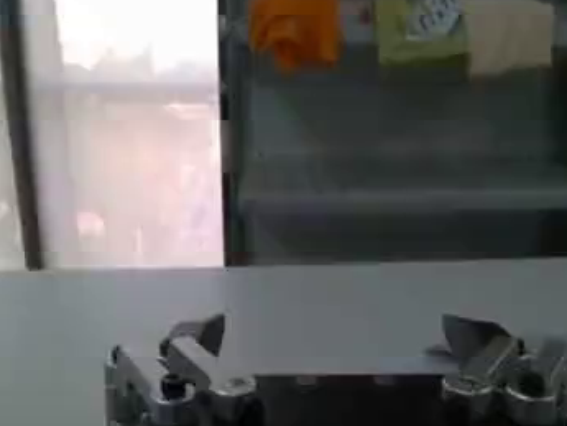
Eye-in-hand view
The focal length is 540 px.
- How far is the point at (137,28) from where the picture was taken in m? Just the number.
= 1.63
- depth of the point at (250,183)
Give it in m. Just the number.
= 1.29
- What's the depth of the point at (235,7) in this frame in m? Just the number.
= 1.40
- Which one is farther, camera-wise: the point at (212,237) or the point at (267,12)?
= point at (212,237)
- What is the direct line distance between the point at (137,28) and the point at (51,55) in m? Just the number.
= 0.28
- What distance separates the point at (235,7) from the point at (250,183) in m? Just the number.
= 0.48
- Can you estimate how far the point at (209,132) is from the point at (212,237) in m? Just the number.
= 0.35
